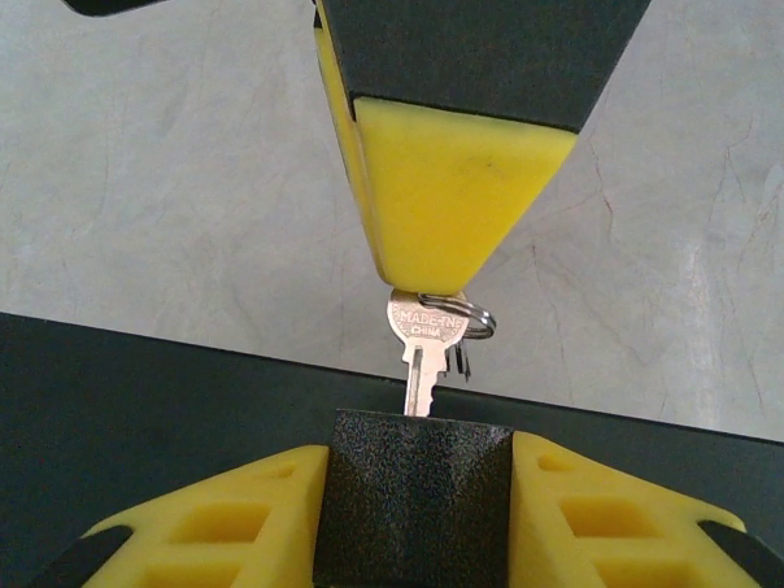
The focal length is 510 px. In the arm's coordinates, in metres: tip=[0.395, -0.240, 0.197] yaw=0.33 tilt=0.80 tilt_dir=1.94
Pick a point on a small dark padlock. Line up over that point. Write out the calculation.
Small dark padlock: pixel (416, 504)
Going straight down, the gripper lands at: (412, 471)
Gap right in the image ≈ 0.002 m
Gap up in the image ≈ -0.005 m
Image right, in the arm's axes = (cos(yaw), sin(yaw)) = (cos(0.33), sin(0.33)) = (0.946, 0.324)
Image up, in the arm's axes = (-sin(yaw), cos(yaw)) = (-0.324, 0.946)
Move = gap right * image right + gap up * image up = 0.002 * (0.946, 0.324) + (-0.005) * (-0.324, 0.946) = (0.004, -0.004) m
New position = tip + move = (0.395, -0.240) + (0.004, -0.004) = (0.399, -0.244) m
Distance to move = sqrt(0.004^2 + (-0.004)^2) = 0.006 m
Lined up to begin with (within 0.02 m)? 0.006 < 0.02, so yes
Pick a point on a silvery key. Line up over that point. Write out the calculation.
Silvery key: pixel (423, 335)
Going straight down, the gripper lands at: (412, 471)
Gap right in the image ≈ 0.003 m
Gap up in the image ≈ 0.024 m
Image right, in the arm's axes = (cos(yaw), sin(yaw)) = (cos(0.33), sin(0.33)) = (0.946, 0.324)
Image up, in the arm's axes = (-sin(yaw), cos(yaw)) = (-0.324, 0.946)
Move = gap right * image right + gap up * image up = 0.003 * (0.946, 0.324) + 0.024 * (-0.324, 0.946) = (-0.005, 0.024) m
New position = tip + move = (0.395, -0.240) + (-0.005, 0.024) = (0.390, -0.216) m
Distance to move = sqrt((-0.005)^2 + 0.024^2) = 0.025 m
Lined up to begin with (within 0.02 m)? 0.025 >= 0.02, so no
